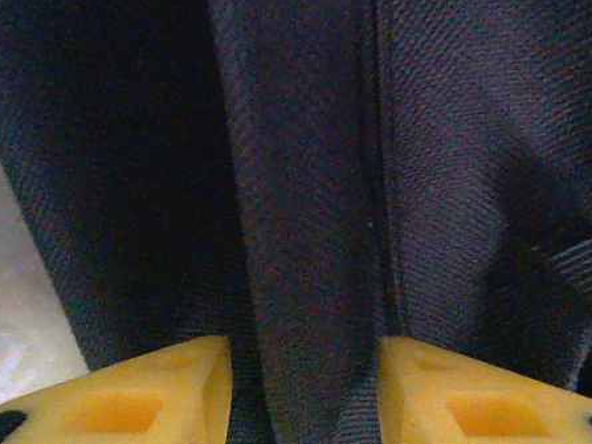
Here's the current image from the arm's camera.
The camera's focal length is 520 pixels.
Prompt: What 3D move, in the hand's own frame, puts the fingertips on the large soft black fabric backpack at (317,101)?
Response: The large soft black fabric backpack at (317,101) is 0.2 cm to the right, 4.6 cm up and 0.4 cm back.

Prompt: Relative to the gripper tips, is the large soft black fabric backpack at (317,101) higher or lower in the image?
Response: In the image, the large soft black fabric backpack at (317,101) appears higher than the gripper tips.

